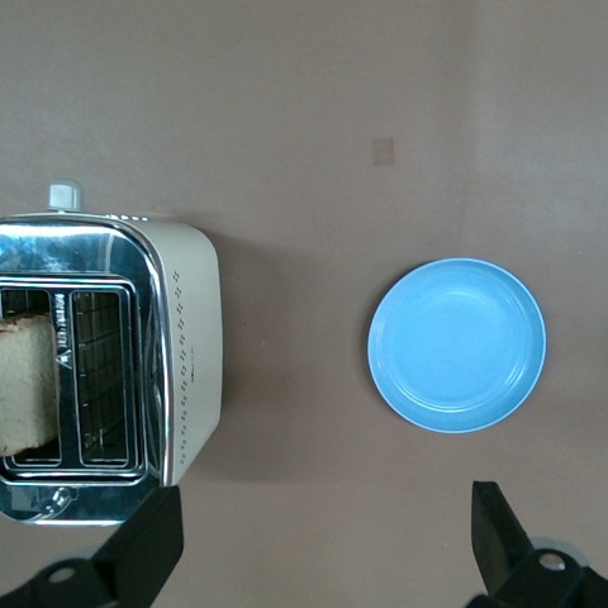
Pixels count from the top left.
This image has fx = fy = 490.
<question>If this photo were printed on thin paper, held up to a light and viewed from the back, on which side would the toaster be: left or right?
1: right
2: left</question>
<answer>1</answer>
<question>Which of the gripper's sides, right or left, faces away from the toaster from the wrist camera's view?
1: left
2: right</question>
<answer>2</answer>
